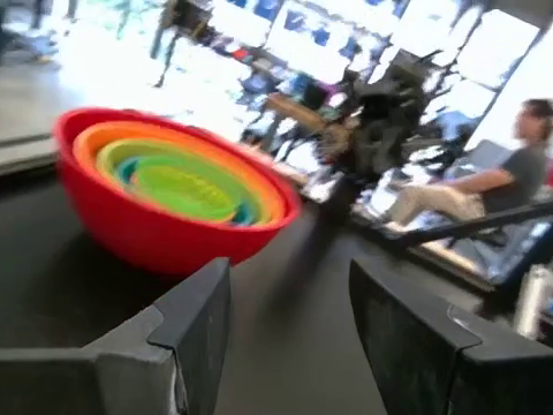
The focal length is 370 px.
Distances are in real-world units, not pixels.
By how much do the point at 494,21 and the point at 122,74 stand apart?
371.8 centimetres

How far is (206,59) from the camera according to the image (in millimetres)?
3607

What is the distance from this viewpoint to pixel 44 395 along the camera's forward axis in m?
0.035

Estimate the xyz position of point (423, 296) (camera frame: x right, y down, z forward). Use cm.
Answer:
(3.1, 1.9, 8.0)

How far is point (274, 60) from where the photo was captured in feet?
11.403

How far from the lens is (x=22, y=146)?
2.239 m

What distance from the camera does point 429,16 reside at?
373.6 centimetres

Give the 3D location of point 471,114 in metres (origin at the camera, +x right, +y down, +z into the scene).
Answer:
(1.979, -0.943, 3.898)

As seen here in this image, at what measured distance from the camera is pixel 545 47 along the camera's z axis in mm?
3639

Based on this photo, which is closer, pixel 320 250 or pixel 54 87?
pixel 320 250

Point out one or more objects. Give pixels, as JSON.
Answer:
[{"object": "seated person", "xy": [524, 175]}]

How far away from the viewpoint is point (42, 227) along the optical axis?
37.4 centimetres

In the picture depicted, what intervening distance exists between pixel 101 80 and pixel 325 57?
2283 millimetres

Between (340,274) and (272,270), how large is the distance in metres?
0.136

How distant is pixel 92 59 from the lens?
375.8 centimetres

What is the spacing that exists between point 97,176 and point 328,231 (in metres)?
0.529

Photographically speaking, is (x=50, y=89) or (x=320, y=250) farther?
(x=50, y=89)
